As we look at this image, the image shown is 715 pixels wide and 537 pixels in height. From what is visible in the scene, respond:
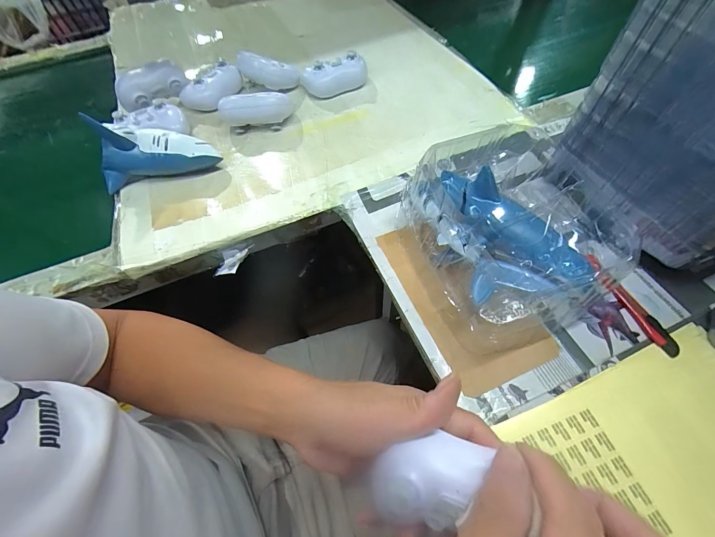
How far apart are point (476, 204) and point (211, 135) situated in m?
0.459

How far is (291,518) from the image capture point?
39.6 centimetres

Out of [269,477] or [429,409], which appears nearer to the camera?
[429,409]

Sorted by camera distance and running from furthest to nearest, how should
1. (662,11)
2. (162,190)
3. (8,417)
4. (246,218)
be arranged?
(162,190) > (246,218) > (662,11) > (8,417)

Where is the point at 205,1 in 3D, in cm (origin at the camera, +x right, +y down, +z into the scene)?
(-39.7, -69.7, 85.5)

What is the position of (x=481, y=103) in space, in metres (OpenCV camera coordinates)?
(0.200, -0.267, 0.528)

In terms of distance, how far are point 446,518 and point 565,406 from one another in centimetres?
17.7

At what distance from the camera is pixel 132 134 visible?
440mm

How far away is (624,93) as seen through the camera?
0.315 meters

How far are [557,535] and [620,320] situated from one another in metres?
0.289

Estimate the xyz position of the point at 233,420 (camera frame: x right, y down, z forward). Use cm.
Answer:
(-10.8, 13.3, 28.7)

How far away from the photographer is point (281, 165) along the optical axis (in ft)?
1.614

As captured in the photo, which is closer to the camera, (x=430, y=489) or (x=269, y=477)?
(x=430, y=489)

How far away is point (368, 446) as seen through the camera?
21.3 cm

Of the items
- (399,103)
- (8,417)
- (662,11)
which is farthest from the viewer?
(399,103)

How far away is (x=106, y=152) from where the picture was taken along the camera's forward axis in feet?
1.482

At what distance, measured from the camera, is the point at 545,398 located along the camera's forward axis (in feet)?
1.007

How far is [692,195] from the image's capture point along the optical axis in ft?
0.977

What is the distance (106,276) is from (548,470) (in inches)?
18.72

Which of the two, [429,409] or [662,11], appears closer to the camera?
[429,409]

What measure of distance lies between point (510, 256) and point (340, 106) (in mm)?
417

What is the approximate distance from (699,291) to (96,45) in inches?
45.88

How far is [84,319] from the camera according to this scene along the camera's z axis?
29.1 centimetres
